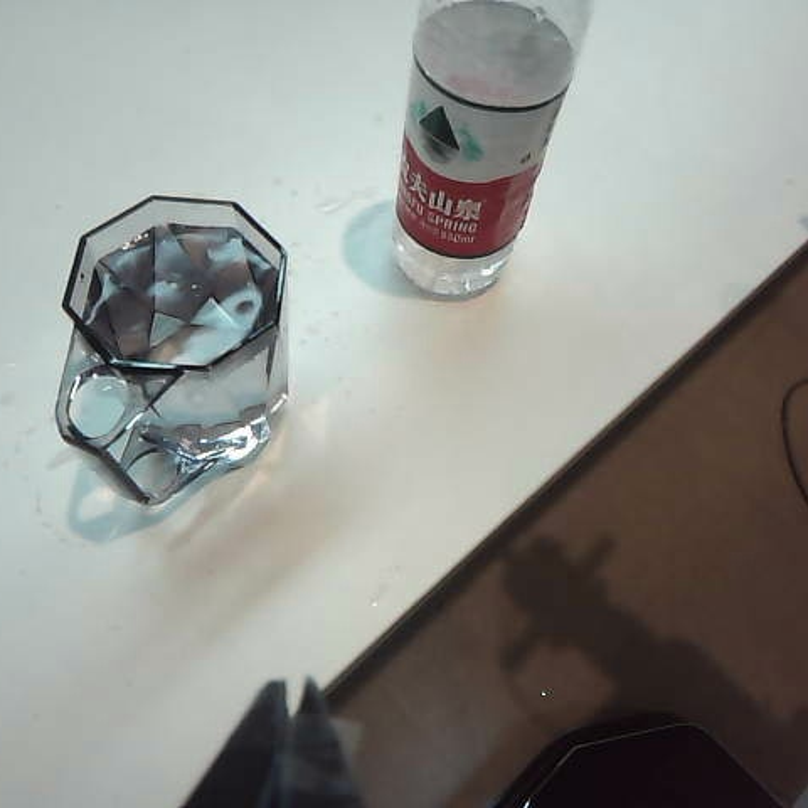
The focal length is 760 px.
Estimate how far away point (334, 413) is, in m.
0.372
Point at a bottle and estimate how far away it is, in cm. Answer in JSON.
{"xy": [495, 59], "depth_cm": 29.0}
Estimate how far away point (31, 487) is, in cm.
34.7
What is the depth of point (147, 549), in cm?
33.7
